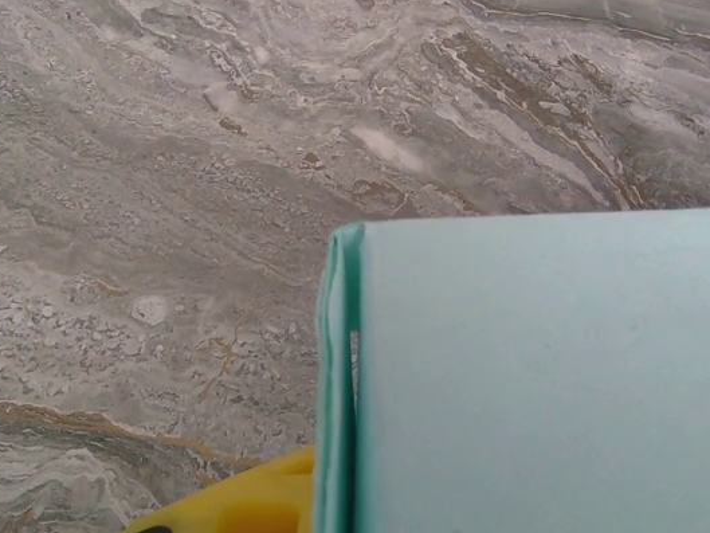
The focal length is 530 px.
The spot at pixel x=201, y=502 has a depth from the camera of 6.8 cm.
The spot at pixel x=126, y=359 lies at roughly 15.5 cm from the camera.
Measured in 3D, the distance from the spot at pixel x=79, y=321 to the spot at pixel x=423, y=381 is 14.3 cm.
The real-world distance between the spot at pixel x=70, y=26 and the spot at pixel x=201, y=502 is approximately 21.9 cm.
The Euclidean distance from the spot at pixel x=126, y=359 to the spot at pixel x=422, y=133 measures 14.9 cm.
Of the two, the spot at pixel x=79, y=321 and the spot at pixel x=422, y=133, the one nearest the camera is the spot at pixel x=79, y=321.
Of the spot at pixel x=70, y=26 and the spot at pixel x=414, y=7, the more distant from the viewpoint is the spot at pixel x=414, y=7.
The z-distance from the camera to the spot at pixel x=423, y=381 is 4.6 cm.
